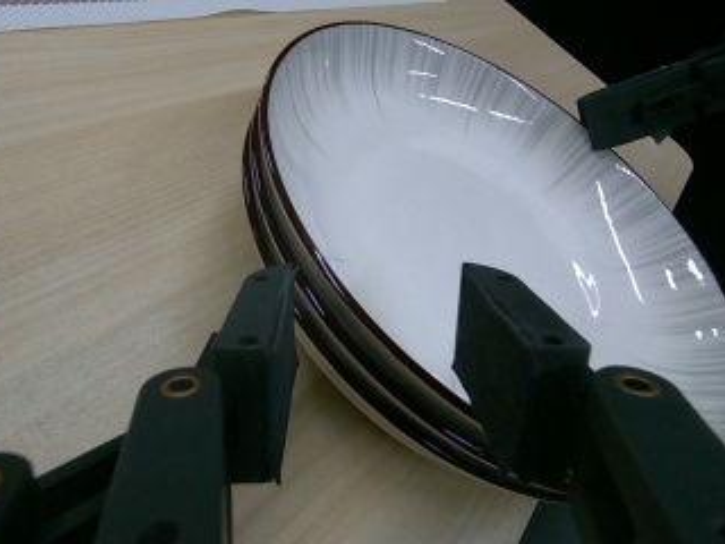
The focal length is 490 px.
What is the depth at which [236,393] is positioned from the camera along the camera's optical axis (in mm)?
68

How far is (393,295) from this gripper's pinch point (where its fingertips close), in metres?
0.05

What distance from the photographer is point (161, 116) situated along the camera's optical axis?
7.19 inches

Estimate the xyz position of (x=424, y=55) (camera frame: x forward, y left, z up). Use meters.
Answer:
(0.209, -0.026, 0.091)

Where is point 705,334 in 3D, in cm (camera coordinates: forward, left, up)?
(19.5, -13.2, -2.4)

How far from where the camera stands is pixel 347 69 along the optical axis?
0.608ft

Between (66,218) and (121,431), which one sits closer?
(121,431)

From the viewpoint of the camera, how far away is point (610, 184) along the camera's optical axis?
225 mm

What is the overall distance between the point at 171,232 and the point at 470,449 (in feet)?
0.36

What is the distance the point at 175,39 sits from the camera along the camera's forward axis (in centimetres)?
21.3

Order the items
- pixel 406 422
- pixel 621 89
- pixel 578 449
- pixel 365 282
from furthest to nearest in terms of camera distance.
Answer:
pixel 621 89 → pixel 365 282 → pixel 406 422 → pixel 578 449

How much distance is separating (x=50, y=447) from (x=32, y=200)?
0.07 m

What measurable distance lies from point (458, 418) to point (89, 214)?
122mm

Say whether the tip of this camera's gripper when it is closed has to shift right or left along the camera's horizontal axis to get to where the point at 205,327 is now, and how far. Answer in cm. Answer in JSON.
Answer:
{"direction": "left", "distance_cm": 5.1}

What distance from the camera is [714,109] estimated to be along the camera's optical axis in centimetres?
20.5

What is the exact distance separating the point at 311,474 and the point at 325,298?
60 mm

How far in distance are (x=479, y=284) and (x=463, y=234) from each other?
0.381 feet

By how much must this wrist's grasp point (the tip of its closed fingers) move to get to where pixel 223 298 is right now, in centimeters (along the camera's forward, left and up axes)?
(3.7, 4.8, -0.1)

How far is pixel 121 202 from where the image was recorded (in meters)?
0.15

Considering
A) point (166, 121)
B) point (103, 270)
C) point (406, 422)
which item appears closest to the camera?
point (406, 422)

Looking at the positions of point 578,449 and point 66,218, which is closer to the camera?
point 578,449

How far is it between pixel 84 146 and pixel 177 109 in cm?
4.2

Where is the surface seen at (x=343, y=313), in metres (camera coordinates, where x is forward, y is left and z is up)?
(0.097, 0.004, -0.008)

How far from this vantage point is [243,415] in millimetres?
68

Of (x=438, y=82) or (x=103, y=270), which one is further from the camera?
(x=438, y=82)

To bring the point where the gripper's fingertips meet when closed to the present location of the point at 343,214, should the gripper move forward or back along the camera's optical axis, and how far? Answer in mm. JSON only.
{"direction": "forward", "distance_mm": 55}

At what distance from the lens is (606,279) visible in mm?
214
